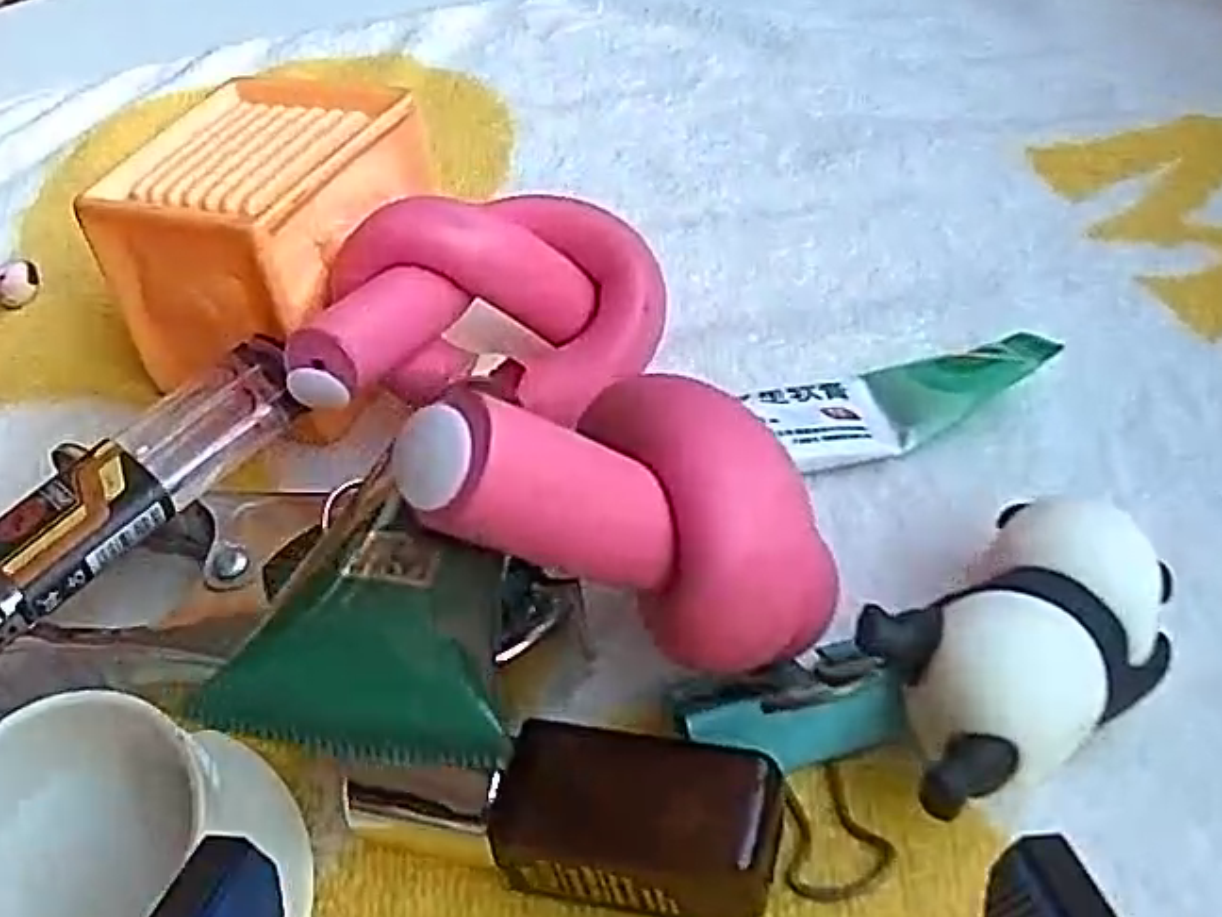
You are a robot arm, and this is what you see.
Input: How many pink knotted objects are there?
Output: There is one pink knotted object.
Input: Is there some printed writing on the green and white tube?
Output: Yes, there is dark printed writing on its white part.
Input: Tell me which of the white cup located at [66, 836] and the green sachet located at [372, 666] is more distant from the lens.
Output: the white cup
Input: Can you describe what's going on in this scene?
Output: A jumble of small items is piled on a fluffy white and yellow cloth, including a pink knotted tube, an orange box-like block, a cream cup and a black-and-white panda figure. A green and white squeezed tube, a dark brown bottle and a clear-and-black syringe-like item lie among them. Two dark gripper tips show at the bottom edge.
